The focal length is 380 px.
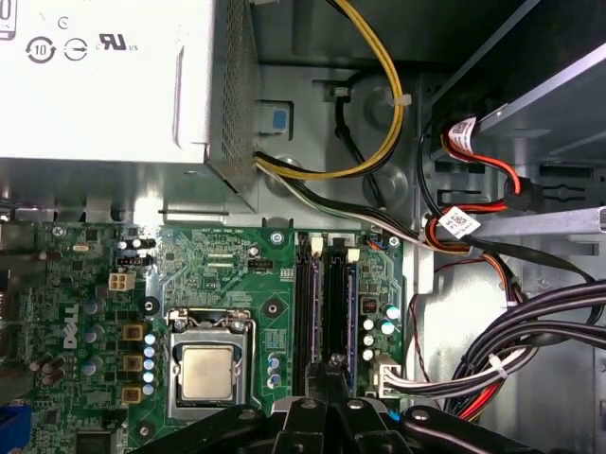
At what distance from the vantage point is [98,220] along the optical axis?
0.770 ft

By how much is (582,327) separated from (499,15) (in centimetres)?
15.0

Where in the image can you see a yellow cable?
[398, 114]

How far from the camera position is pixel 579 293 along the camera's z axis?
6.50 inches

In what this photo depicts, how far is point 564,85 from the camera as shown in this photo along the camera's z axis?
0.419 ft

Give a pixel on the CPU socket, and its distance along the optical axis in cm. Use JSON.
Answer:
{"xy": [209, 372], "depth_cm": 22.1}

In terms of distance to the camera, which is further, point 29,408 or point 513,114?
point 29,408

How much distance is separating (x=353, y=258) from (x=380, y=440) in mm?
132

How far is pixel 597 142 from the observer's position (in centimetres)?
19.2

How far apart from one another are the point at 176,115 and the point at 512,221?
4.89 inches

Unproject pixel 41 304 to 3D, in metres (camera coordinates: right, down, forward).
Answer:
(-0.158, 0.044, 0.224)

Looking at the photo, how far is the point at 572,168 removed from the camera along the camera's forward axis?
0.809 ft

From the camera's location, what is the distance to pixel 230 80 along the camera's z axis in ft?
0.402

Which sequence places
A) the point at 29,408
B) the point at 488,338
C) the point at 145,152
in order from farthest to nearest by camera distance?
1. the point at 29,408
2. the point at 488,338
3. the point at 145,152

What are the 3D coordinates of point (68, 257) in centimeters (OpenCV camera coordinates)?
(-14.2, 1.6, 22.6)

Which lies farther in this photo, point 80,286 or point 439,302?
point 439,302

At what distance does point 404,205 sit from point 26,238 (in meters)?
0.233

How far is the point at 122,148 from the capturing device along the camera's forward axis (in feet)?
0.294

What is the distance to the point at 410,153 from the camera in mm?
249
